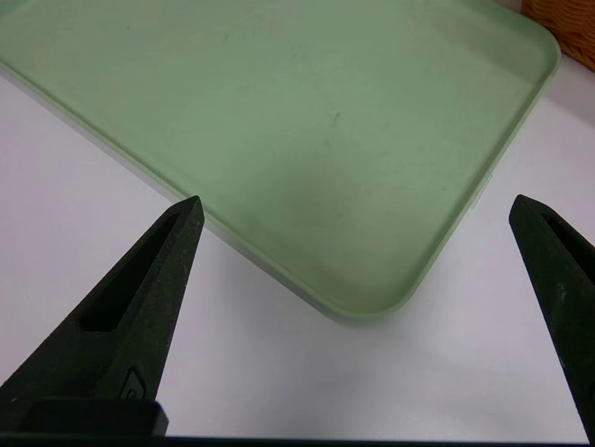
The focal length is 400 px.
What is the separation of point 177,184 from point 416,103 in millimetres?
175

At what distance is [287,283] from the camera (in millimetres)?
241

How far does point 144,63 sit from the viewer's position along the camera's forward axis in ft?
1.007

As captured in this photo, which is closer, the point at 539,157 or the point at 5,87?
the point at 539,157

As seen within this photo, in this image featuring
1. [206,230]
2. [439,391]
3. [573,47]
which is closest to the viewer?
[439,391]

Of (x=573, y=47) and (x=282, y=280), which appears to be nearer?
(x=282, y=280)

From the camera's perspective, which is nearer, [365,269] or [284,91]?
[365,269]

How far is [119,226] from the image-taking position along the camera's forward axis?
0.261 metres

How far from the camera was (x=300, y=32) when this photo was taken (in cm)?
31.3

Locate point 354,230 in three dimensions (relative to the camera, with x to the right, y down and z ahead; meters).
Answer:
(0.036, 0.004, 0.251)

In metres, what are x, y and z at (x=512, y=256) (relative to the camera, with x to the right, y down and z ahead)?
(0.133, 0.020, 0.241)

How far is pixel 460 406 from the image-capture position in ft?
0.694

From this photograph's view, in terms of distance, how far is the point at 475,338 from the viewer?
0.224 metres

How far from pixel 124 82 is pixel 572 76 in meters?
0.334

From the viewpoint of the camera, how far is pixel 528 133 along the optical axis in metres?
0.273

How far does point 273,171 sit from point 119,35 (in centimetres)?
17.3

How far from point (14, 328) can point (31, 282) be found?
0.090ft

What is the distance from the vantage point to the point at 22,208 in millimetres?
269

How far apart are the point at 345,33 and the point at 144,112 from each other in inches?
6.38

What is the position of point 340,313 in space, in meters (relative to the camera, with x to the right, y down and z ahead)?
(0.024, 0.051, 0.225)

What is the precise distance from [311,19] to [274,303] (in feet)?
0.733

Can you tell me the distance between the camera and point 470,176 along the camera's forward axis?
0.261 m

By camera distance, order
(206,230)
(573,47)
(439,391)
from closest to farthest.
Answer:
(439,391) < (206,230) < (573,47)
